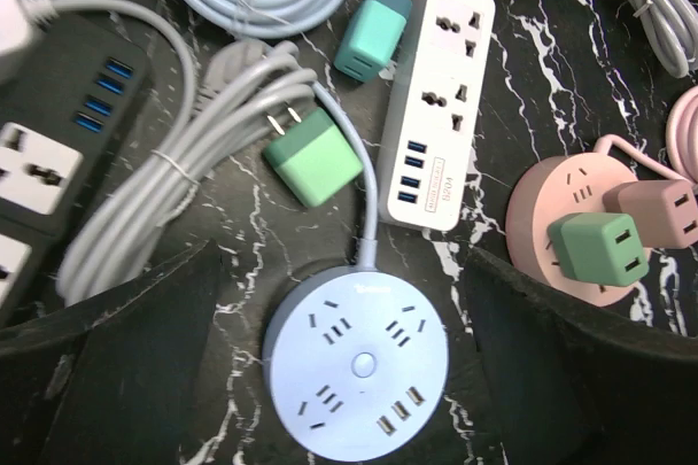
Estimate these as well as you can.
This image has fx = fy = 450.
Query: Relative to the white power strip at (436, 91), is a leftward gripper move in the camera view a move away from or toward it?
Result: Away from
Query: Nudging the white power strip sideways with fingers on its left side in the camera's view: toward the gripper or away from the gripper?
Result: Away from the gripper
